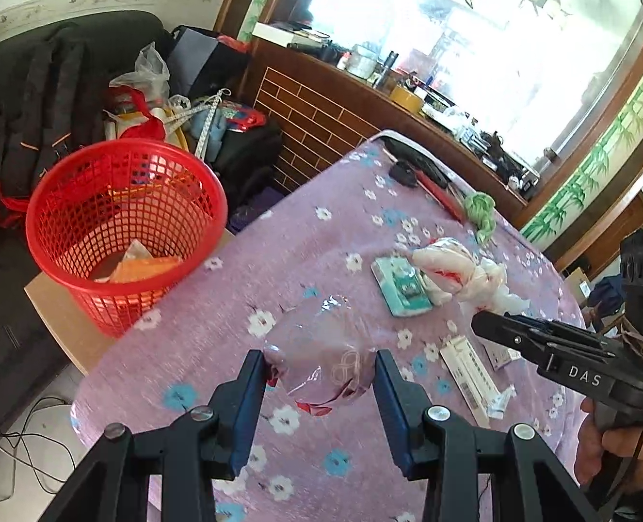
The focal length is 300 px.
Operator: Between the spot at (324, 379) and the spot at (185, 241), which is nearer the lens?
Robot: the spot at (324, 379)
Operator: depth of the spot at (267, 249)
Roughly is fine.
Robot: 311 mm
Operator: Which is nearest the camera out of the spot at (286, 469) and the spot at (70, 342)?
Robot: the spot at (286, 469)
Operator: Tell me the distance between the camera and the spot at (181, 316). Roughly is fine.
Robot: 223 mm
Operator: Let me check the distance from the spot at (404, 103) to the spot at (286, 469). Roughly is fine.
Robot: 976 mm
Operator: From where this photo was taken, how far away is the spot at (404, 103)? Roughly is fine.
Robot: 834 mm
